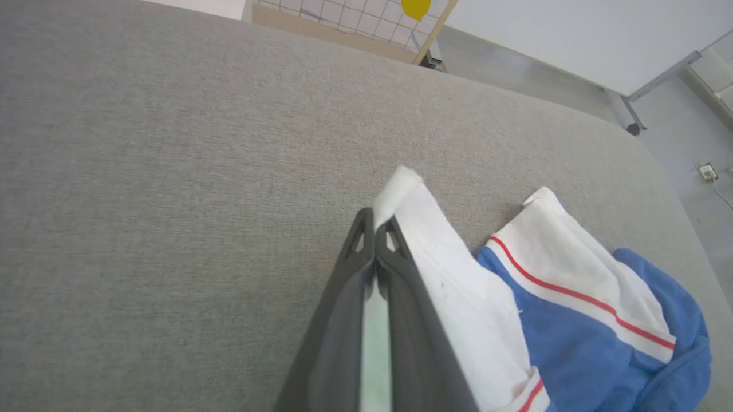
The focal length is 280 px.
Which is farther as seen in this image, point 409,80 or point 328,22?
point 328,22

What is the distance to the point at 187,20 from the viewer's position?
0.22 m

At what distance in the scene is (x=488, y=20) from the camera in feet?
3.05

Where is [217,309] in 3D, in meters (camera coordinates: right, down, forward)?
(-0.074, 0.057, 0.137)

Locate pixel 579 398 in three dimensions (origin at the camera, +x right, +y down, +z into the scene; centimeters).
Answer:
(13.0, 12.5, 16.2)

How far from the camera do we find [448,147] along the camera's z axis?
252 mm

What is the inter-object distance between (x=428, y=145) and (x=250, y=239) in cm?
16.3

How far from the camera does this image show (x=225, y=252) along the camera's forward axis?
0.15m

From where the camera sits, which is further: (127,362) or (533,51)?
(533,51)

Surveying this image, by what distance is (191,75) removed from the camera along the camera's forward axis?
19.0 cm

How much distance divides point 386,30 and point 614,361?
2.618 ft

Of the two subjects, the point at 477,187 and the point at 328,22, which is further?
the point at 328,22

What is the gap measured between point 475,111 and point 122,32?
1.020ft

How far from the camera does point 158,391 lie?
117 millimetres

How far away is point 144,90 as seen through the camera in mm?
173

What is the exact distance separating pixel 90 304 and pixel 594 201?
43.1 cm

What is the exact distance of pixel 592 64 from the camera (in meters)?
1.10
